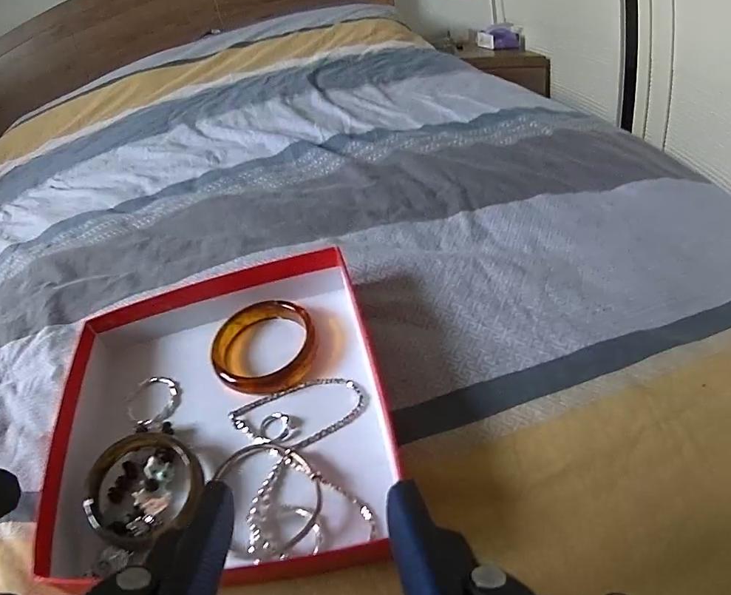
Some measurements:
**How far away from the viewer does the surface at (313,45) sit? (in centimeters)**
119 cm.

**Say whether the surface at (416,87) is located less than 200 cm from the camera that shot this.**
Yes.

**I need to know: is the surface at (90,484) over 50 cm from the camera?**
No.

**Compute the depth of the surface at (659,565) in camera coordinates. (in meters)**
0.16 m.

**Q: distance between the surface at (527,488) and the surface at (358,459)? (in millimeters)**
92 mm.

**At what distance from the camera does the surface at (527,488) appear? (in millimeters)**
207 mm.

